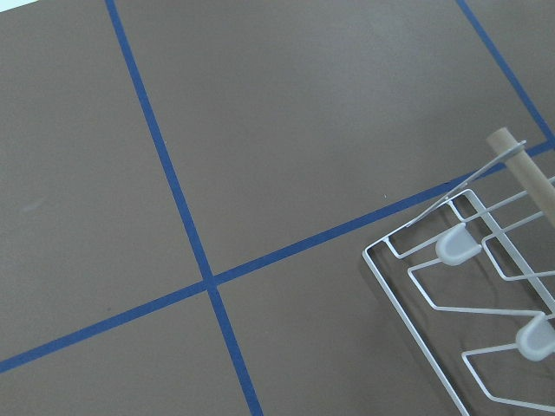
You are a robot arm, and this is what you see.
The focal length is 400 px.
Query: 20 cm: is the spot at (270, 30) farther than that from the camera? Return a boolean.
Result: true
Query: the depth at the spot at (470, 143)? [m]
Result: 0.442 m
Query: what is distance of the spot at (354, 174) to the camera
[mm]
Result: 430 mm
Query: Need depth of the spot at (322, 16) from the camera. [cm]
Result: 48.7 cm
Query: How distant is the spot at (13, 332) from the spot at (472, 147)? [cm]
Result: 50.3 cm
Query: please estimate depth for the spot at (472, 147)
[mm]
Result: 441 mm
